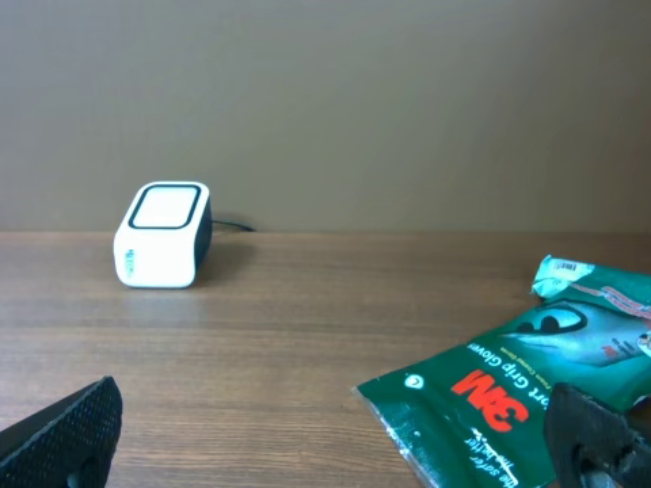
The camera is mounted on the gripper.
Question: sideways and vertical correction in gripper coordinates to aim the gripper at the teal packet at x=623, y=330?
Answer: 9.1 inches right / 5.4 inches down.

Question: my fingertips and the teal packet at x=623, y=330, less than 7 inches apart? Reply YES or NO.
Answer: NO.

